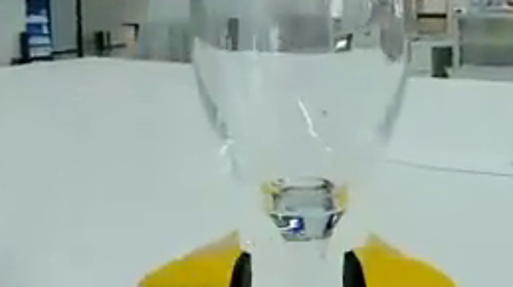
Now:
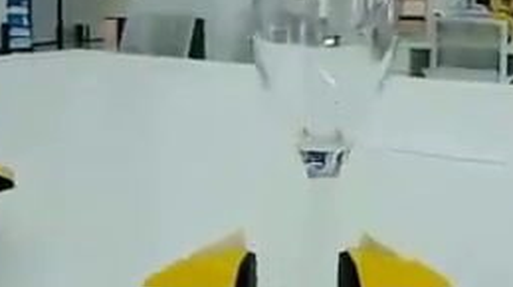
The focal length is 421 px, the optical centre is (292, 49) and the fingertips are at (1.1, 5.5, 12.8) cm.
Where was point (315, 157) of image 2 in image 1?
[291, 221]
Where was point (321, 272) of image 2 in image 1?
out of view
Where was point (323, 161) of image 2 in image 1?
[303, 225]
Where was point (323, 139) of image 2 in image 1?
[304, 190]
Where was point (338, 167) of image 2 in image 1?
[328, 228]
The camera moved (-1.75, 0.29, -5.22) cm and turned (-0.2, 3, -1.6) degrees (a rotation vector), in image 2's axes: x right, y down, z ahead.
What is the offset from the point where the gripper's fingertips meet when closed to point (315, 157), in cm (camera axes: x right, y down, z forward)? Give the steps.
In image 1: (291, 221)
Lens distortion: small
Without the rotation = (291, 221) rotated by (0.2, -3, 1.6) degrees = (264, 219)
Disparity in y = 219 - 157 = 62 px
Pixels from centre = 219 - 49 = 170 px
Depth = (focal length × move down - pixels from centre × move ahead) / disparity = (421 × 0.29 - 170 × (-5.22)) / 62 = (122.09 - (-887.4)) / 62 = 1009.49 / 62 = 16.3 cm
Right of the camera = (x - centre x) × depth / focal length = (315 - 292) × 16.3 / 421 = 0.9 cm
Down from the camera = (y - centre y) × depth / focal length = (157 - 49) × 16.3 / 421 = 4.2 cm
Offset = (right, down, depth) - fingertips = (0.9, 4.2, 16.3) - (1.1, 5.5, 12.8) = (-0.2, -1.3, 3.5) cm
Would the fingertips close on that exact spot? no
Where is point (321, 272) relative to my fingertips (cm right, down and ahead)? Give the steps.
In image 1: out of view, so can't triangulate
Depth ≈ 25.3 cm
Right of the camera ≈ 2.0 cm
Down from the camera ≈ 14.9 cm
Offset = (right, down, depth) - fingertips = (2.0, 14.9, 25.3) - (1.1, 5.5, 12.8) = (0.9, 9.4, 12.5) cm
Would the fingertips close on that exact spot? no
